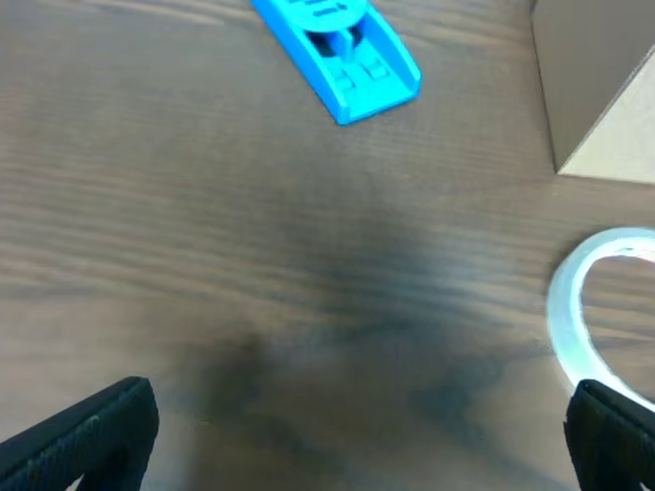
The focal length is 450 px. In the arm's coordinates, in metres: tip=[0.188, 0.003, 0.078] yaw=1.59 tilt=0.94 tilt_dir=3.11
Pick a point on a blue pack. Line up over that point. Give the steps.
Blue pack: at (337, 38)
Going straight down, the gripper lands at: (336, 437)
Gap right in the picture ≈ -0.007 m
Gap up in the picture ≈ 0.200 m
Picture right, in the arm's axes = (cos(yaw), sin(yaw)) = (cos(1.59), sin(1.59)) = (-0.019, 1.000)
Picture up, in the arm's axes = (-sin(yaw), cos(yaw)) = (-1.000, -0.019)
Move = gap right × picture right + gap up × picture up = -0.007 × (-0.019, 1.000) + 0.200 × (-1.000, -0.019) = (-0.200, -0.011) m
Target = tip + move = (0.188, 0.003) + (-0.200, -0.011) = (-0.012, -0.008) m
Distance to move = √((-0.200)² + (-0.011)²) = 0.200 m
Lined up already (within 0.02 m)? 0.200 ≥ 0.02, so no
